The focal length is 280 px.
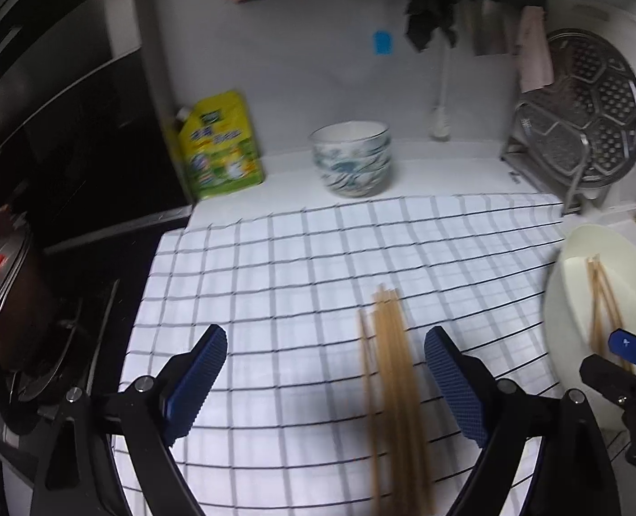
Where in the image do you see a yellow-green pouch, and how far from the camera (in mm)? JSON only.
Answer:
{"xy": [218, 147], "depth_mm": 430}

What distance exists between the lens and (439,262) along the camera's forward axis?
0.325m

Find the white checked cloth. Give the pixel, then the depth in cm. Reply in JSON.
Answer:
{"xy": [304, 267], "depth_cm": 33.7}

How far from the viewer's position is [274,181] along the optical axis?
487mm

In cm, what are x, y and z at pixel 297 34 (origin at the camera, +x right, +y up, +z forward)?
(-3.6, 35.4, 33.2)

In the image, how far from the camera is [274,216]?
0.385 metres

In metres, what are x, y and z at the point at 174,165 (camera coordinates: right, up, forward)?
(-0.233, 0.149, 0.387)

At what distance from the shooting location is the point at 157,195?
16.41 inches

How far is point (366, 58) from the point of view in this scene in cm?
37.1

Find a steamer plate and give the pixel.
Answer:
(584, 122)

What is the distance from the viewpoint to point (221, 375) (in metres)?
0.248

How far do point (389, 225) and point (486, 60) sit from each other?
40.9cm

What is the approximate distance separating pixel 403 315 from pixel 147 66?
477mm

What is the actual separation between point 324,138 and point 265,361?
0.338m

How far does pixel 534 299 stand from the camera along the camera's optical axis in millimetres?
269

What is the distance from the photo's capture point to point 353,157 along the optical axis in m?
0.355

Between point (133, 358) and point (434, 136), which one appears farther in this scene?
point (434, 136)

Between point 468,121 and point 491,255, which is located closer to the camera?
point 491,255

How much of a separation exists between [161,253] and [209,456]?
28.2 centimetres

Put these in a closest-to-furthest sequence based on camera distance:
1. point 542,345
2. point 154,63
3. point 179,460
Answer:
point 179,460
point 542,345
point 154,63
